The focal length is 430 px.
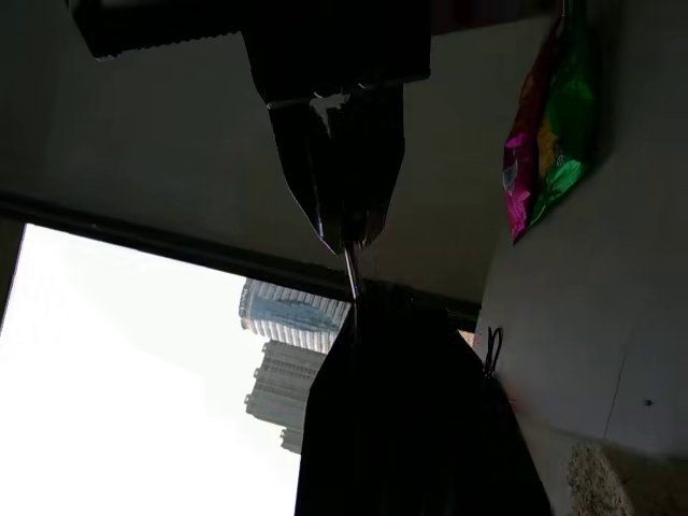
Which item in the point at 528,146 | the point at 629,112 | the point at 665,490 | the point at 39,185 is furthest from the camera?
the point at 39,185

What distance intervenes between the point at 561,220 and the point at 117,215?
80.3 centimetres

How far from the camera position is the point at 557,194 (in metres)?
0.39

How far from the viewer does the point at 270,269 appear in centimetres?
80.9

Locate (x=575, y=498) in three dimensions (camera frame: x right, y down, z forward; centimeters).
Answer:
(10.8, 11.3, 20.0)

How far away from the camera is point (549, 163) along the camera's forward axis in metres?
0.38

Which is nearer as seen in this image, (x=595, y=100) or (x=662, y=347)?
(x=662, y=347)

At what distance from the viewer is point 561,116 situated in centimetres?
36.5

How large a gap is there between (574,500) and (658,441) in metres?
0.05

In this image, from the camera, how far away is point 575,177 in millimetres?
367

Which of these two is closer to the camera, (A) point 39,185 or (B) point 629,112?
(B) point 629,112

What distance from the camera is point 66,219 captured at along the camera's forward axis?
86.4cm

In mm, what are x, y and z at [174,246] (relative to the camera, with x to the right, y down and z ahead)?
(-338, -24, 841)

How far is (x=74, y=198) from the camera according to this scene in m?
0.86

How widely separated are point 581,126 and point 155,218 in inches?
29.49

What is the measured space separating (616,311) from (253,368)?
0.74 meters

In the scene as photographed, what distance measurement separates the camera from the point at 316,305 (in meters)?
0.87

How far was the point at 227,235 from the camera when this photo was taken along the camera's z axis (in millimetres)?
818

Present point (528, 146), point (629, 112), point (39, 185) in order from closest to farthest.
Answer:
point (629, 112) < point (528, 146) < point (39, 185)

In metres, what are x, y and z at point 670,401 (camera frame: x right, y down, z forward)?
(0.149, 0.066, 0.195)

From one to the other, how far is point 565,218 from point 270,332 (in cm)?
64.2

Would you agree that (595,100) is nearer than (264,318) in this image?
Yes

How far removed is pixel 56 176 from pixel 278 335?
55.8 cm
